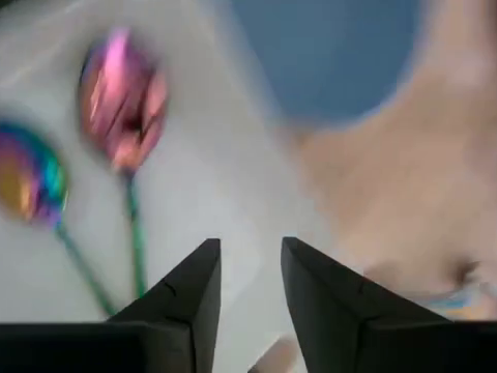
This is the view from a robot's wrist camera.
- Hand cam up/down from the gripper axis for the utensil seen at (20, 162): up
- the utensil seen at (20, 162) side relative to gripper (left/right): left
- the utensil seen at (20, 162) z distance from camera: 148mm
